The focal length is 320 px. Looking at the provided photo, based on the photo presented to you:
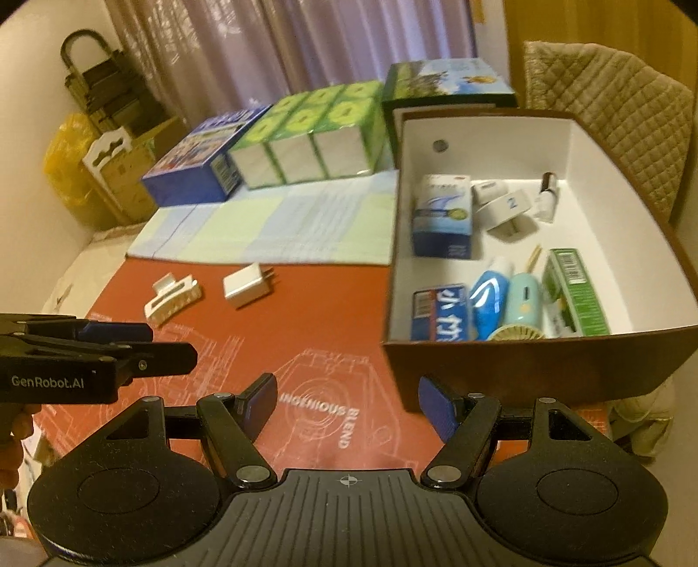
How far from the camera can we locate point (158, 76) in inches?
54.26

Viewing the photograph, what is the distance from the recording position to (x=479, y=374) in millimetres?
186

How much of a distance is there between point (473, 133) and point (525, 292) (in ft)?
0.785

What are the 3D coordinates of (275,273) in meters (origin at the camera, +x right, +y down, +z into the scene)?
(-0.093, -0.037, 0.415)

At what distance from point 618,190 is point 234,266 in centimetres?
50.1

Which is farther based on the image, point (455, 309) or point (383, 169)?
point (383, 169)

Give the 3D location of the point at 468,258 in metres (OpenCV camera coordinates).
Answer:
(0.133, -0.049, 0.344)

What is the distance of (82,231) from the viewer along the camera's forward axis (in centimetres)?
136.6

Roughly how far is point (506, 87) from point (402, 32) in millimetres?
1038

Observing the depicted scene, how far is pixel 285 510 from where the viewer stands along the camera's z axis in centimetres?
4.8

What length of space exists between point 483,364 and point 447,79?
468 mm

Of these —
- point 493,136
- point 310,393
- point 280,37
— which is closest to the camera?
point 310,393

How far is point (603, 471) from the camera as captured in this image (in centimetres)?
4.7

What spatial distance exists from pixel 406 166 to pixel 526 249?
0.167 m

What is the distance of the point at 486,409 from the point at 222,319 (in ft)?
1.193

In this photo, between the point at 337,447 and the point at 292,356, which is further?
the point at 292,356

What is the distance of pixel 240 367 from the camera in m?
0.338

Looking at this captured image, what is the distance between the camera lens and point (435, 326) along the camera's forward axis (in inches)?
10.32

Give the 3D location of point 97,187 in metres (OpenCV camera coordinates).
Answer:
(-1.203, -0.551, 1.152)

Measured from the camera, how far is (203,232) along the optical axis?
20.81 inches

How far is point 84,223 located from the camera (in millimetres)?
1365

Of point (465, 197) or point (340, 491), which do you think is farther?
point (465, 197)

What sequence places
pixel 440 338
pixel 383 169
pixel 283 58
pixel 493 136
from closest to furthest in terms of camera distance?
pixel 440 338, pixel 493 136, pixel 383 169, pixel 283 58
